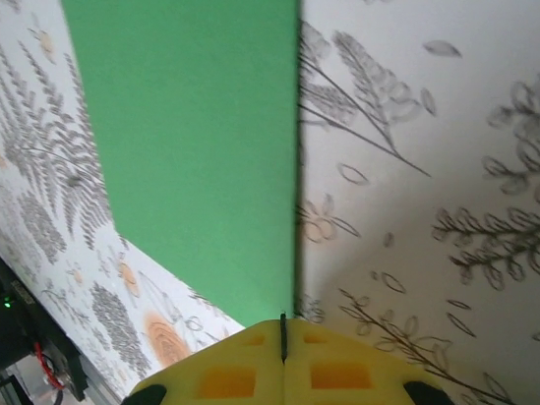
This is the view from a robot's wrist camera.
Prompt: How much further away from here is the sheet near x=198, y=124 than the surface at x=236, y=389?
a: 61 millimetres
b: 26 millimetres
c: 40 millimetres
Response: b

Prompt: I want the one farther from the camera, the surface at x=344, y=9 or the surface at x=44, y=148.
a: the surface at x=44, y=148
b: the surface at x=344, y=9
Response: a

Prompt: Work out which of the surface at x=414, y=149 and the surface at x=36, y=51 is closer to the camera.
a: the surface at x=414, y=149
b: the surface at x=36, y=51
Response: a

Prompt: Estimate depth: the surface at x=211, y=252.
a: 119 millimetres
b: 558 millimetres
c: 257 millimetres
Response: a

Prompt: Determine whether the surface at x=310, y=39 is positioned at a distance of less than 120 millimetres from the camera.
a: No
b: Yes
Response: b

